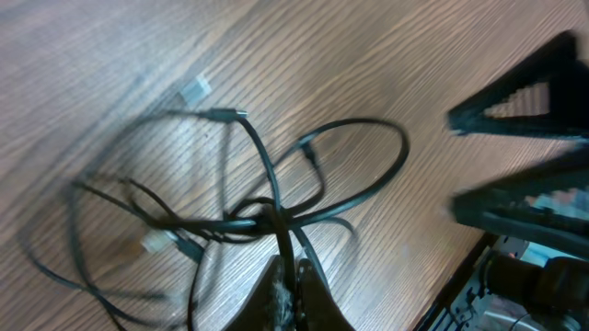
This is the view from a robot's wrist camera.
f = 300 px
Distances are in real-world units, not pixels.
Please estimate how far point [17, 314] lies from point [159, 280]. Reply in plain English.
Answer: Straight line: 11.0 cm.
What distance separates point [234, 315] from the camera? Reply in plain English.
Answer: It's roughly 33.1 cm from the lens.
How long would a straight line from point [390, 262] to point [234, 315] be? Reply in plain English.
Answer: roughly 22.4 cm
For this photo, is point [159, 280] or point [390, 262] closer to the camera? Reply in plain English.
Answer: Point [159, 280], it seems.
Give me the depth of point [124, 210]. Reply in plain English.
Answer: Estimated at 28.2 cm.
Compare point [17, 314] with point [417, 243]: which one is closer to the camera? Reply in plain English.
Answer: Point [17, 314], I think.
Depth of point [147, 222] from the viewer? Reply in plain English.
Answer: It's about 29.1 cm away.
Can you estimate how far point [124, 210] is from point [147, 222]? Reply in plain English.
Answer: Straight line: 2.4 cm.
